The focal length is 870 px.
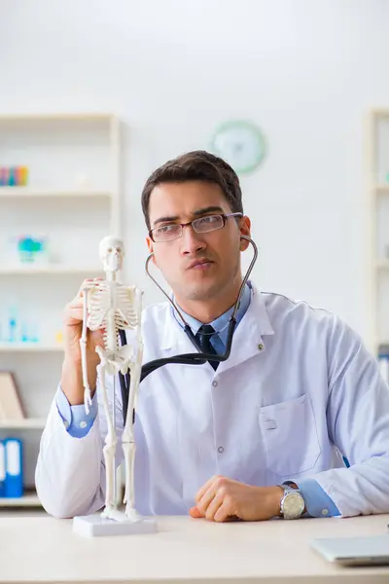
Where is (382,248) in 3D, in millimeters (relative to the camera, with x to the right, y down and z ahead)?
(962, -221, 4445)

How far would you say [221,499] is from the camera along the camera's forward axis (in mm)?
1503

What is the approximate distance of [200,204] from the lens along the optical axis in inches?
72.6

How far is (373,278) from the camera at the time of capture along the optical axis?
14.2ft

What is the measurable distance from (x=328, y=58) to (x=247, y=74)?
42 centimetres

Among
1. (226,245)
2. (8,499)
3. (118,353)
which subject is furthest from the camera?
(8,499)

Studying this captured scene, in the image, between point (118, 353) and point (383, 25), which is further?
point (383, 25)

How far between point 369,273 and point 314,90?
0.99 metres

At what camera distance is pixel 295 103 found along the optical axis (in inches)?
176

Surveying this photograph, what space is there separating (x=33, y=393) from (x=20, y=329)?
0.34 meters

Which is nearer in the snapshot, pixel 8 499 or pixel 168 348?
pixel 168 348

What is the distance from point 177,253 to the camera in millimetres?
1814

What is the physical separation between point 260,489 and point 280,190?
3.04 metres

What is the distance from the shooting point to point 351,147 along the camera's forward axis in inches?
175

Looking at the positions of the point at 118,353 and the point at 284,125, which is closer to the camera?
the point at 118,353

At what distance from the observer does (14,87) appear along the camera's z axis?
14.8ft

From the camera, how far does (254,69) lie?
4504 mm

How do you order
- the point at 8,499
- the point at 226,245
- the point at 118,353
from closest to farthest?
the point at 118,353 → the point at 226,245 → the point at 8,499

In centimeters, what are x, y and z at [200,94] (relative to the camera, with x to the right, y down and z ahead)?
(3, -102, 450)

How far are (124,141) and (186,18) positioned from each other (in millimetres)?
722

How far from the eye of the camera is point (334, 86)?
14.7 feet

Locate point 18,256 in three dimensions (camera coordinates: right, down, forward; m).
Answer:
(-0.87, -0.18, 4.33)

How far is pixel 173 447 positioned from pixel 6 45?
10.6 feet
